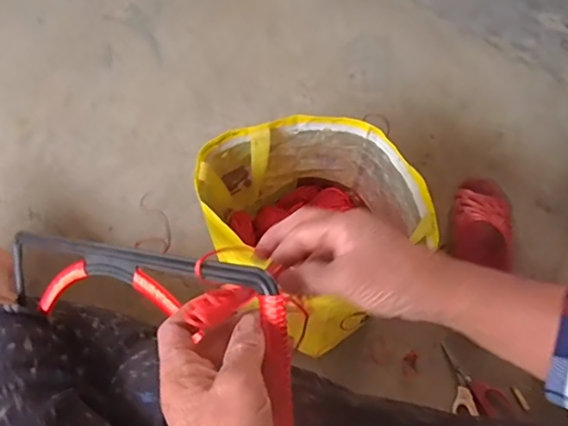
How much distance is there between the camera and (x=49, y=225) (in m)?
0.81

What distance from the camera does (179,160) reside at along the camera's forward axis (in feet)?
2.88

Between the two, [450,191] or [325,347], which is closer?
[325,347]

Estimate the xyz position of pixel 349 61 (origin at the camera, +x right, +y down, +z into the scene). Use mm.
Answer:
(121, -278, 946)

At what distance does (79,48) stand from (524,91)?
81.1cm

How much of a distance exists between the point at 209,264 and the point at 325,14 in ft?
2.32

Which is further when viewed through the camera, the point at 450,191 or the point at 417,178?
the point at 450,191

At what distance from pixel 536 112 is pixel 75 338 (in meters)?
0.80

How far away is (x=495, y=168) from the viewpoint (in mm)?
847

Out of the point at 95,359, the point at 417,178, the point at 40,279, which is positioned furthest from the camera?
the point at 40,279

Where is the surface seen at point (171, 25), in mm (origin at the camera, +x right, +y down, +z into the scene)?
(-214, -355, 982)

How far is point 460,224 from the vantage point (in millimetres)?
762

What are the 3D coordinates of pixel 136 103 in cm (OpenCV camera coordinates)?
(-26.2, -19.4, 92.1)

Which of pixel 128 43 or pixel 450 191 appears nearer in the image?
pixel 450 191

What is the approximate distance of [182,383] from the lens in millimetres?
309

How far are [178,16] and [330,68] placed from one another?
30.9 centimetres

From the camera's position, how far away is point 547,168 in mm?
840

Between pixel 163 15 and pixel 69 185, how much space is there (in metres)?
0.38

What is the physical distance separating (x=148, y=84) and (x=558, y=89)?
2.396 feet

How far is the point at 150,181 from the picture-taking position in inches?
33.93

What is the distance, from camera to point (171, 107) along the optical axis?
918 millimetres

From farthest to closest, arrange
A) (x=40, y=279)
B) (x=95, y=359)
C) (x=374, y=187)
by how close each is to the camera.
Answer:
(x=40, y=279)
(x=374, y=187)
(x=95, y=359)

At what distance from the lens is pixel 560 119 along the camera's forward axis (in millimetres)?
873
